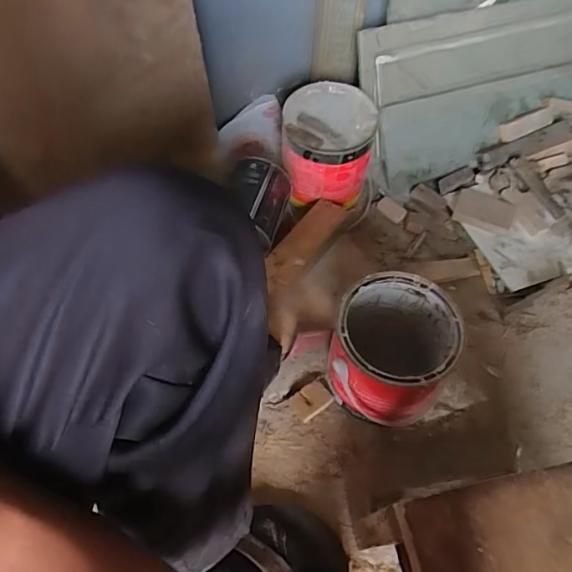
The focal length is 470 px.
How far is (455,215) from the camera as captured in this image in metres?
0.842

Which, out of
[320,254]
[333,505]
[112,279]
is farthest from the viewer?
[320,254]

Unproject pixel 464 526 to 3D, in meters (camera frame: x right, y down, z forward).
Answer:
(0.147, 0.198, 0.391)

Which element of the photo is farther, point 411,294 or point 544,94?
point 544,94

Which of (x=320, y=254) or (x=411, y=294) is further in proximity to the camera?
(x=320, y=254)

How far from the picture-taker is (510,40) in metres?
0.842

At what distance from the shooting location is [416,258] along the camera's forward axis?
31.33 inches

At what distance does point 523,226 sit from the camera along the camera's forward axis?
0.816 m

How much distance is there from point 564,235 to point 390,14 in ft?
1.593

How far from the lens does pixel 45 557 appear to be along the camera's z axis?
0.244 meters

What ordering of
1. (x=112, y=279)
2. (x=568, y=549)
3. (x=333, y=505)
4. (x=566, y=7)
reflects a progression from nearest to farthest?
(x=112, y=279), (x=568, y=549), (x=333, y=505), (x=566, y=7)

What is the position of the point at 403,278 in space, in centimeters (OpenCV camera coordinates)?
(15.1, -0.9, 60.9)

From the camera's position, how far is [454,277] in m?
0.765

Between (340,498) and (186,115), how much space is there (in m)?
0.601

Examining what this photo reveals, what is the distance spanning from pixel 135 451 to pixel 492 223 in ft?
2.414

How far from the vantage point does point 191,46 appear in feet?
2.243

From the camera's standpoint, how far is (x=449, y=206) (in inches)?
33.40

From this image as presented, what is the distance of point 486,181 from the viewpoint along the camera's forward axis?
2.880 feet

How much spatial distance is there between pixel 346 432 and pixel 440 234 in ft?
1.282

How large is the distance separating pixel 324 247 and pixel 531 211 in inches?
15.31

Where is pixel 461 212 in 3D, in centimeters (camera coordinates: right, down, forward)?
(31.1, -13.0, 84.2)

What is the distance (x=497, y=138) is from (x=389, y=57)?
0.854 ft
